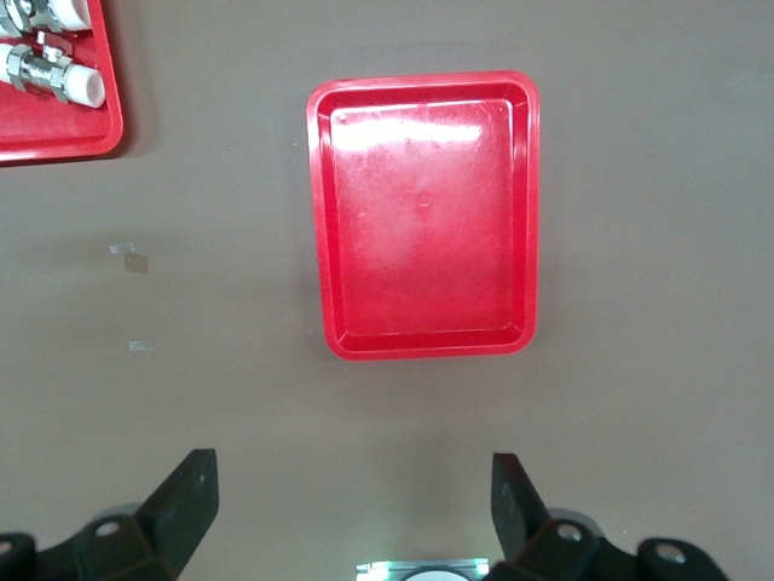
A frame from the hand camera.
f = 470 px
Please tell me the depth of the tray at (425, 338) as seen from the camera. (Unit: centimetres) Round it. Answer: 61 centimetres
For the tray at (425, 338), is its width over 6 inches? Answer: yep
